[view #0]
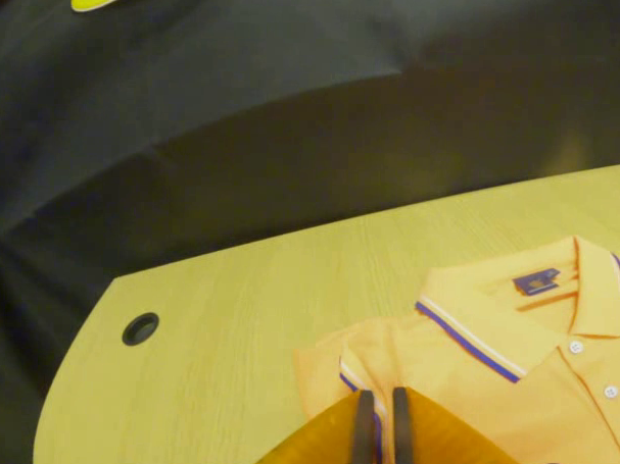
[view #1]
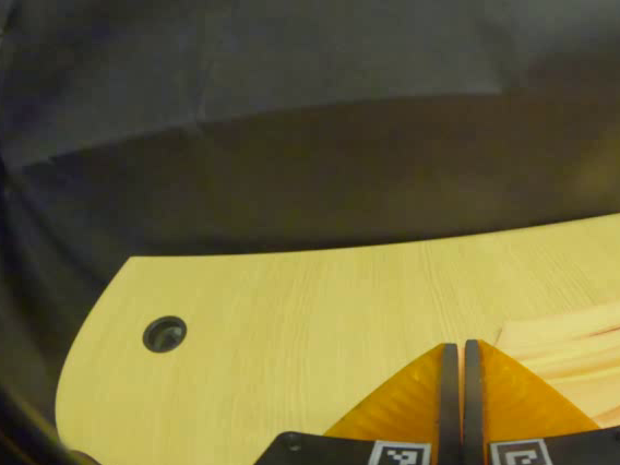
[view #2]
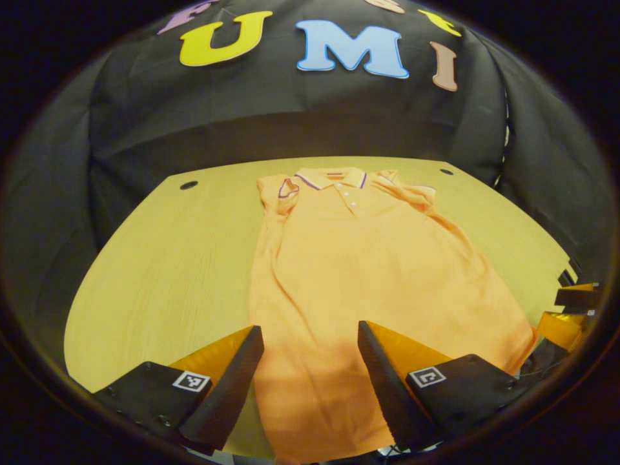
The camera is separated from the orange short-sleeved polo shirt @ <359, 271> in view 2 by 25.1 cm.
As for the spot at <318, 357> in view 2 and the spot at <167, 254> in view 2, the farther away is the spot at <167, 254> in view 2.
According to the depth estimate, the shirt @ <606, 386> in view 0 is 10.9 cm from the camera.
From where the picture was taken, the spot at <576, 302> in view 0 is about 16.9 cm away.
